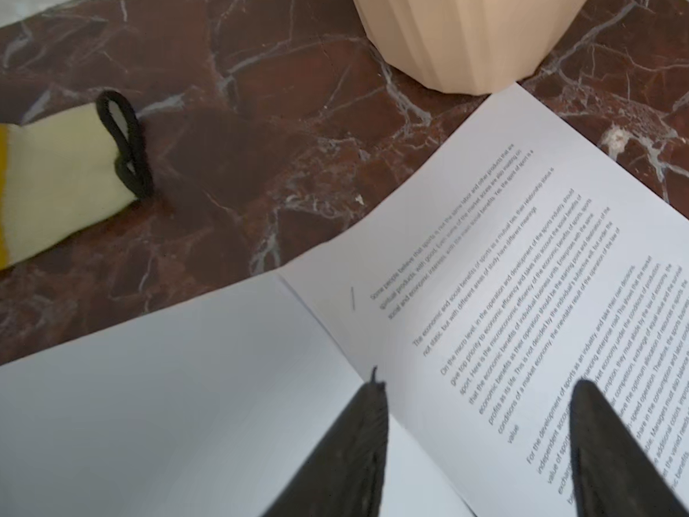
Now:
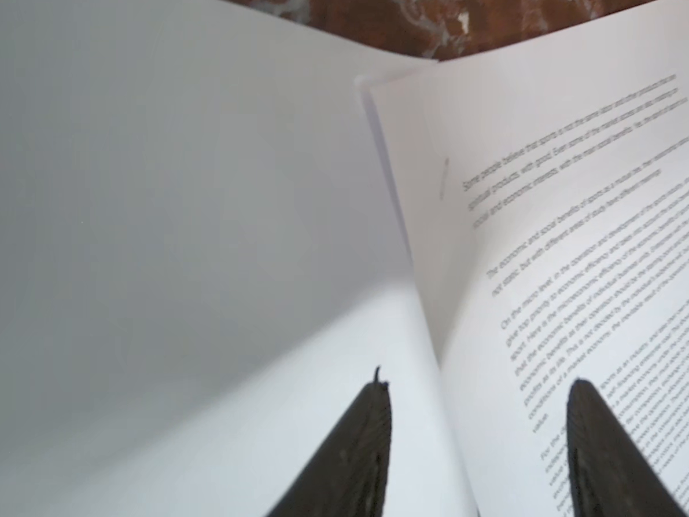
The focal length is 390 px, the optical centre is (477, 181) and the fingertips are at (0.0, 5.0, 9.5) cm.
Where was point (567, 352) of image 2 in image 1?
[515, 372]
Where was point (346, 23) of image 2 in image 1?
[297, 239]
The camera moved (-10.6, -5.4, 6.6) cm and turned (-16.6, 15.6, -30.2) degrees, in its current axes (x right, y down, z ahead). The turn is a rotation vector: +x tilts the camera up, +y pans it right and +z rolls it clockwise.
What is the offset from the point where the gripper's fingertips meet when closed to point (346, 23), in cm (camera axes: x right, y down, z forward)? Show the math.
Match in image 1: (297, 239)
Lens distortion: small
Corrected for the turn = (297, 239) rotated by (16.6, -15.6, 30.2) degrees = (166, -25)
Parallax in x = 166 - 346 = -180 px
Pixels from centre = 166 - 477 = -311 px
Depth = (focal length * move right - pixels from centre * move ahead) / parallax = (390 * (-10.6) - (-311) * 6.6) / (-180) = (-4134 - (-2052.6)) / (-180) = -2081.4 / (-180) = 11.6 cm
Right of the camera ~ -3.9 cm
Down from the camera ~ -4.4 cm
Offset = (right, down, depth) - fingertips = (-3.9, -4.4, 11.6) - (0.0, 5.0, 9.5) = (-3.9, -9.4, 2.1) cm
Would closing now pinch that exact spot? no
